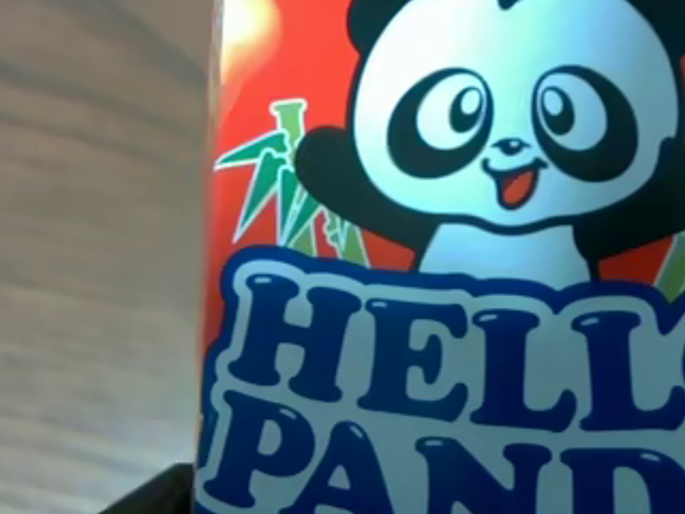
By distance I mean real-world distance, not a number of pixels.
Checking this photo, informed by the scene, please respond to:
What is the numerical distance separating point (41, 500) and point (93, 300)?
74 millimetres

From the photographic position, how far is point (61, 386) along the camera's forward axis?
0.268m

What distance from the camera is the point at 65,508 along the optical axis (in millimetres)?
267

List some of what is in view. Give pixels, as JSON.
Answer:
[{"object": "Hello Panda pack", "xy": [512, 300]}]

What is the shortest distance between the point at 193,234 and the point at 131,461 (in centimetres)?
8.4

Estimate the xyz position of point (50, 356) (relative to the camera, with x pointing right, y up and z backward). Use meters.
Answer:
(-0.103, -0.036, -0.269)

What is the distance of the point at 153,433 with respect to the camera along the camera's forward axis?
0.262 m

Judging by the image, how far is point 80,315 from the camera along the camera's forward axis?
0.267m

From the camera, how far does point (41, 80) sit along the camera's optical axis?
0.887 feet

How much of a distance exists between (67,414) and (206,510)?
0.691ft

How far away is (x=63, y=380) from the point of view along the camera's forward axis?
26.8 cm

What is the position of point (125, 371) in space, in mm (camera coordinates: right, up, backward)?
(-76, -41, -264)

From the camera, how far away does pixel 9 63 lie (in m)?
0.273

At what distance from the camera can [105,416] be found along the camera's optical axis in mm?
265

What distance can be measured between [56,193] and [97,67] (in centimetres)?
4.8
